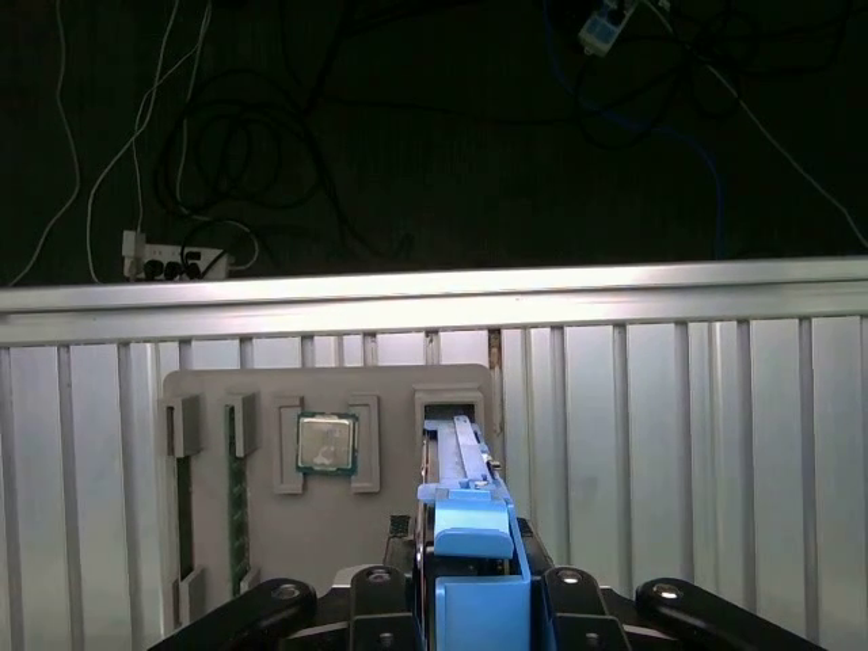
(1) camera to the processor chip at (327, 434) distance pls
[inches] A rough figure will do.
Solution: 13 inches
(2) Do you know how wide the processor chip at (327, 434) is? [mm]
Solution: 34 millimetres
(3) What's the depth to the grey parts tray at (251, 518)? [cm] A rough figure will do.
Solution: 34 centimetres
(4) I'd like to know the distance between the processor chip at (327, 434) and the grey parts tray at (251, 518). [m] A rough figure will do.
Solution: 0.08 metres
